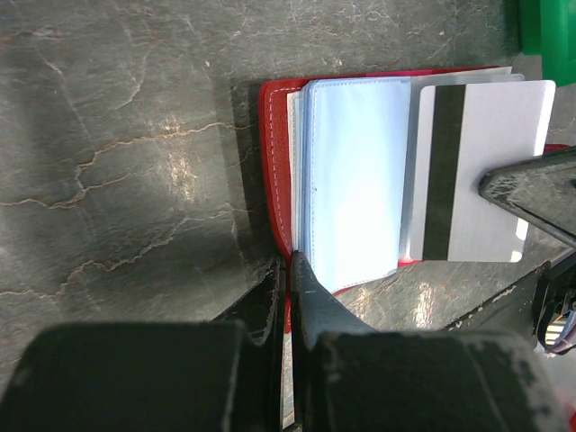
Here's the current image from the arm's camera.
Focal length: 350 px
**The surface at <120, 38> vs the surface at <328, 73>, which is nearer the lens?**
surface at <120, 38>

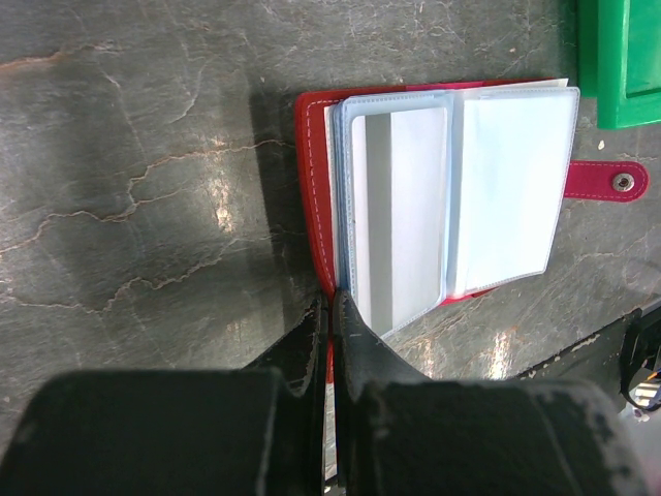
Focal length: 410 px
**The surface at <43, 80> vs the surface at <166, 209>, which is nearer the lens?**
surface at <43, 80>

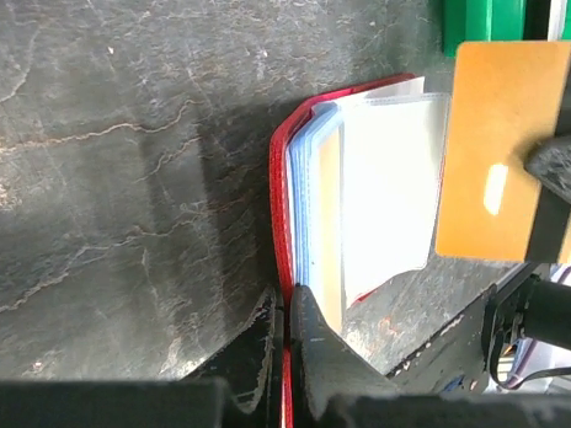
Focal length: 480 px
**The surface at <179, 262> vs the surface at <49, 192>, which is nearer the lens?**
surface at <49, 192>

